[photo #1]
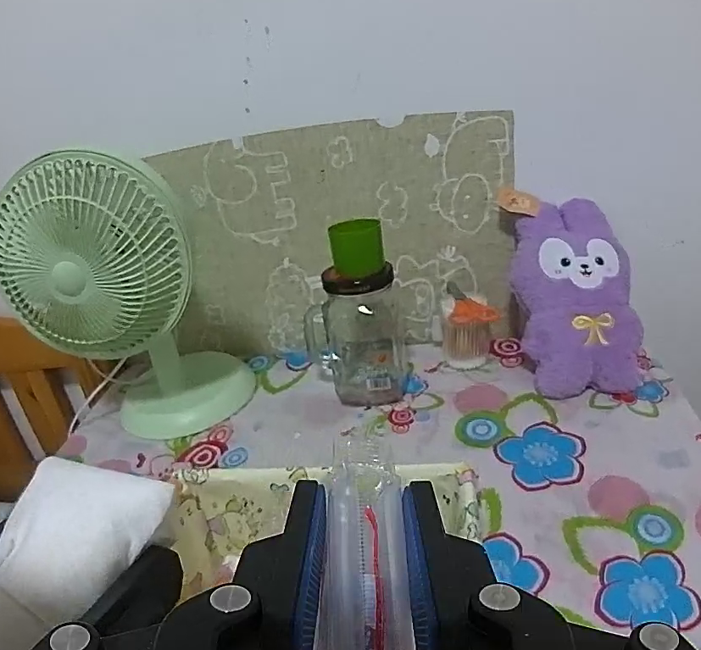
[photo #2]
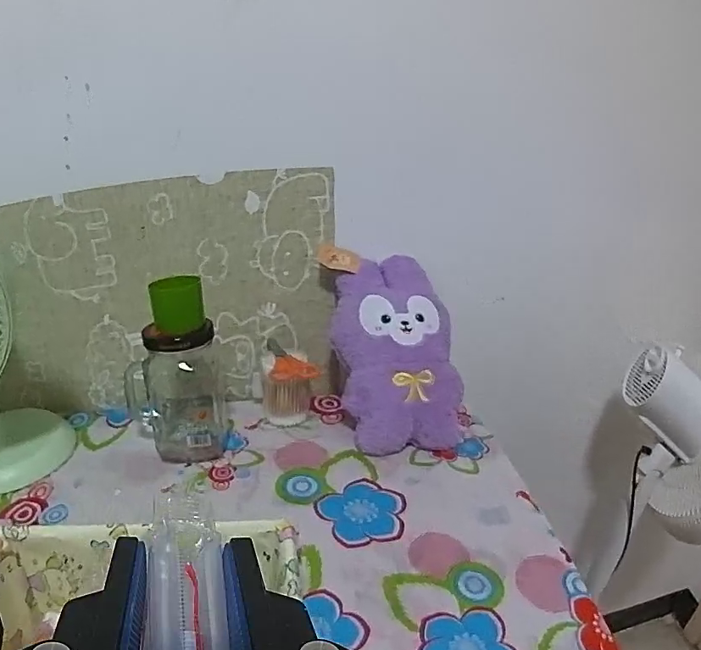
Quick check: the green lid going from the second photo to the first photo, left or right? Right.
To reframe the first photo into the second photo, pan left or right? Right.
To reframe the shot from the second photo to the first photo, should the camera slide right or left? Left.
